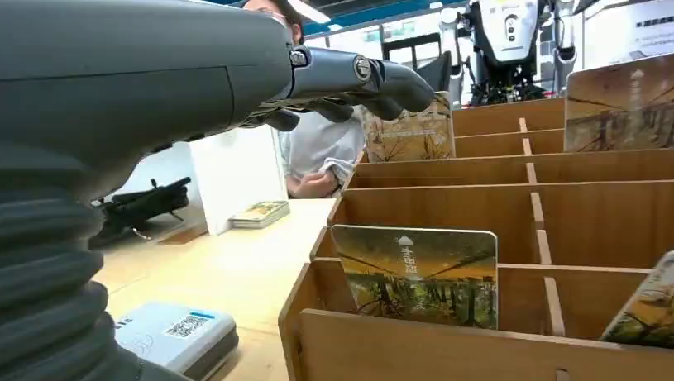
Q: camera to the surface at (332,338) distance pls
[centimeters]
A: 11.7 centimeters
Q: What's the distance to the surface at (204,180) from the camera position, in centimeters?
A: 45.3 centimeters
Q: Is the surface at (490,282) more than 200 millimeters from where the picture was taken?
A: No
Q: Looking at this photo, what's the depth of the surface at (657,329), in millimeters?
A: 81 millimeters
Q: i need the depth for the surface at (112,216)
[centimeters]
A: 47.9 centimeters
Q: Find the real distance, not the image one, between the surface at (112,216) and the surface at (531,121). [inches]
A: 19.9 inches
